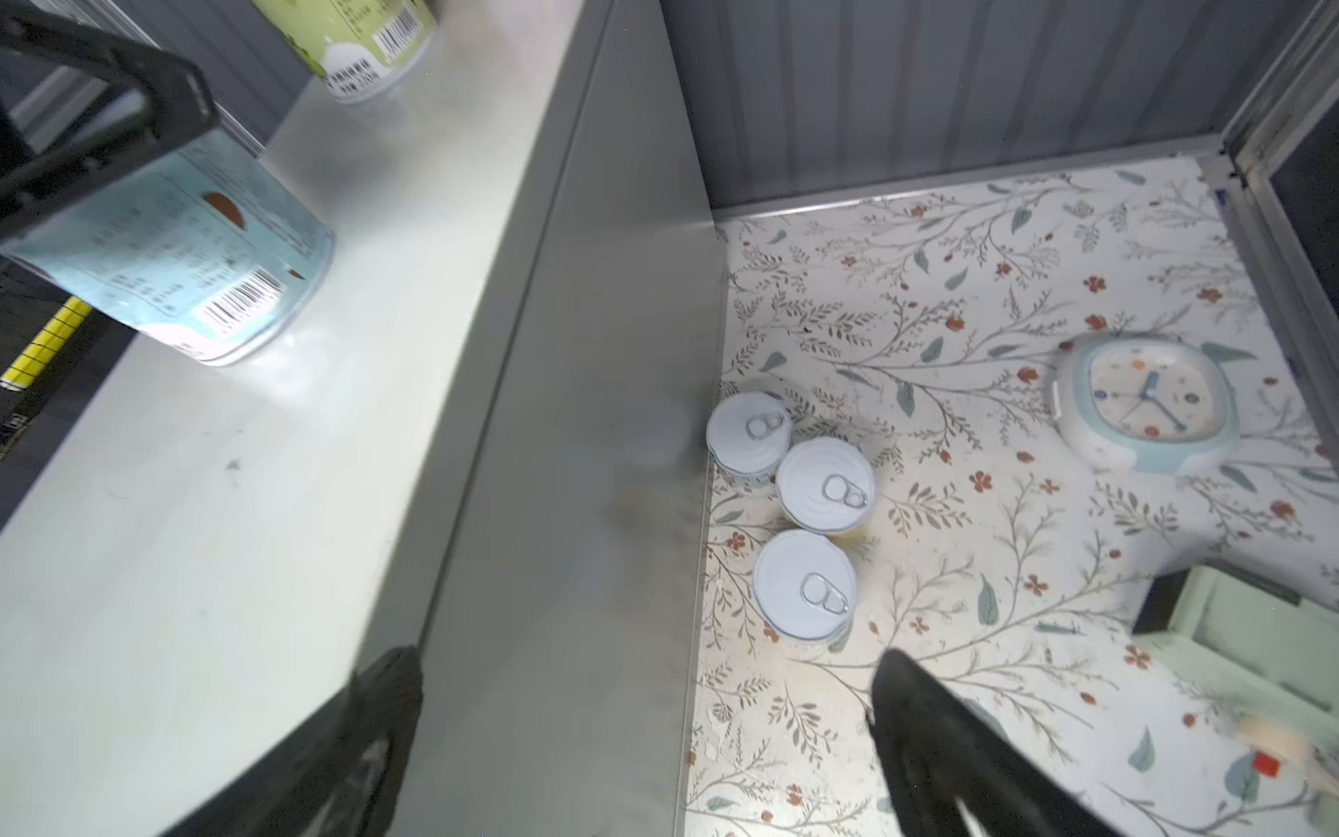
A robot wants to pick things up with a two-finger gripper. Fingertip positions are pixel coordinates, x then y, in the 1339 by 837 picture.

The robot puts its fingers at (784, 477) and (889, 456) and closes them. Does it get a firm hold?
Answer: No

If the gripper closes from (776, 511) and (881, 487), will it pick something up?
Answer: Yes

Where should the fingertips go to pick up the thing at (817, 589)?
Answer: [[775, 513], [879, 478]]

